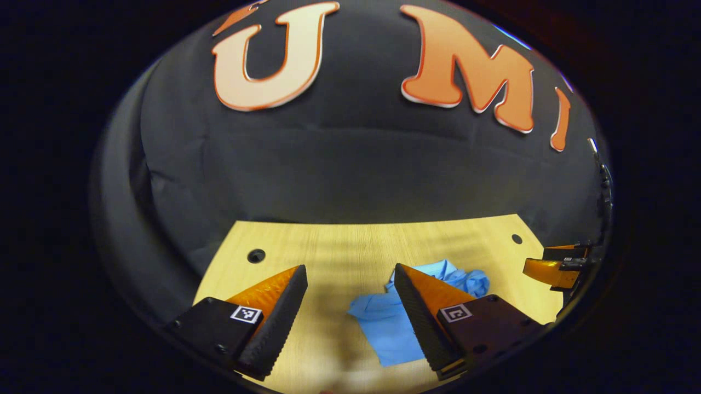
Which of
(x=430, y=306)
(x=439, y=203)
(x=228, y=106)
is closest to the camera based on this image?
(x=430, y=306)

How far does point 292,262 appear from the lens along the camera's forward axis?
421 mm

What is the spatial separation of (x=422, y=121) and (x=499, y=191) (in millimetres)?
390

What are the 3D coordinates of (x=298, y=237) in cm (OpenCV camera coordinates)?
(-15.2, 12.1, 49.0)

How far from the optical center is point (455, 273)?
1.135 feet

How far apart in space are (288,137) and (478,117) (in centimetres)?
41.7

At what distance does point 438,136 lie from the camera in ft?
1.03

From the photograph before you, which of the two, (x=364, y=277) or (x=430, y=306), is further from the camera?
(x=364, y=277)

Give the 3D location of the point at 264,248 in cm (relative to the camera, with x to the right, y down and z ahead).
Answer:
(-25.1, 15.7, 45.1)

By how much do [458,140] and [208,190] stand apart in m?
0.67

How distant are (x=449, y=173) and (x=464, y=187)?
0.08 metres

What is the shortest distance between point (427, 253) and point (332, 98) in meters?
0.48

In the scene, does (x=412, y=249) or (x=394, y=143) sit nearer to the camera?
(x=394, y=143)

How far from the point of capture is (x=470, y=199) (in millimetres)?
434

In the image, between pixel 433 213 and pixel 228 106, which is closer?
pixel 228 106

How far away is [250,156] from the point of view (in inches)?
13.58

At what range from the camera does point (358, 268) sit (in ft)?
1.34

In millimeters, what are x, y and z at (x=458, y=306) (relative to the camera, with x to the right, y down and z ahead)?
(61, 67, 67)

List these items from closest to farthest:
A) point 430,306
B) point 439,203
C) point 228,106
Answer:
point 430,306 → point 228,106 → point 439,203

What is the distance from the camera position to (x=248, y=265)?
1.293 ft

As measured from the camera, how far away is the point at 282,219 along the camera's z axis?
0.48m

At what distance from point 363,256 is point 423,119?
0.40 m

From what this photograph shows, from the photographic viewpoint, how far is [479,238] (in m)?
0.46
